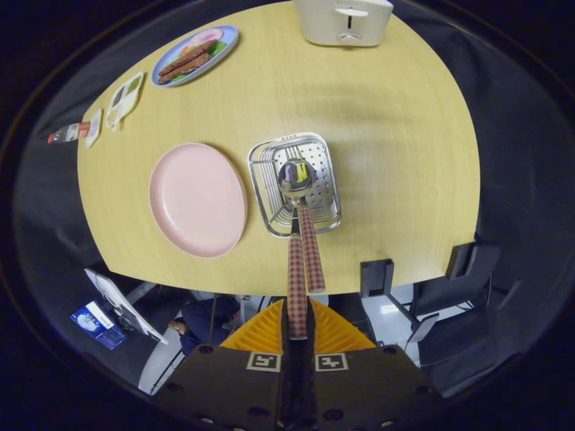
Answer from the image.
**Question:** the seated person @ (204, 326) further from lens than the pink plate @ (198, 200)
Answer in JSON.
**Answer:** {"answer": true}

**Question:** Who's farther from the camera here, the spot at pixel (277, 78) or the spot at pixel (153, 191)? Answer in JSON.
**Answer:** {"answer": "spot at pixel (153, 191)"}

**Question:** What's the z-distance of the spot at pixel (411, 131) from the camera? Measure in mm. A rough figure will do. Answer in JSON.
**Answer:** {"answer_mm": 207}

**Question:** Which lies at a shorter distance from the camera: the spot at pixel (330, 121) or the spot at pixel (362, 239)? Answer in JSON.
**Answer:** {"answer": "spot at pixel (330, 121)"}

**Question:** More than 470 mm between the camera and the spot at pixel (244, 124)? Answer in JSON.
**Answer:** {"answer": false}

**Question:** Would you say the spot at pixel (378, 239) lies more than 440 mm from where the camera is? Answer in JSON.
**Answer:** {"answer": false}

